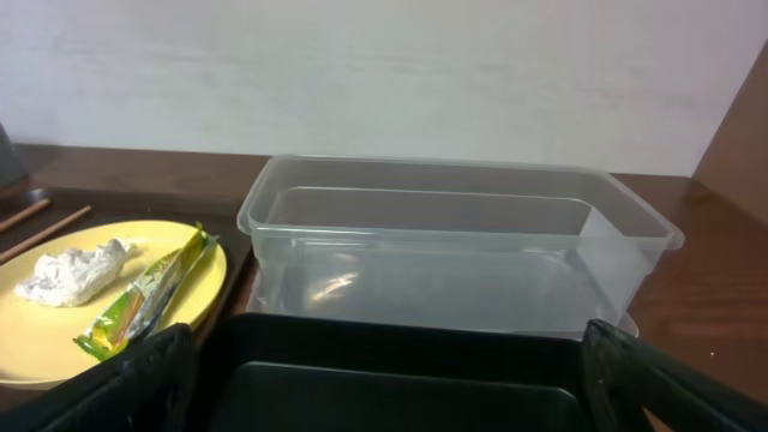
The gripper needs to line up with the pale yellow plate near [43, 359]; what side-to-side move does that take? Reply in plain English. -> The horizontal offset in the image from the tool tip to the pale yellow plate is 9.2 inches left.
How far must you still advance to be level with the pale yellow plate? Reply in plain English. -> The gripper's remaining advance to be level with the pale yellow plate is 5.0 inches.
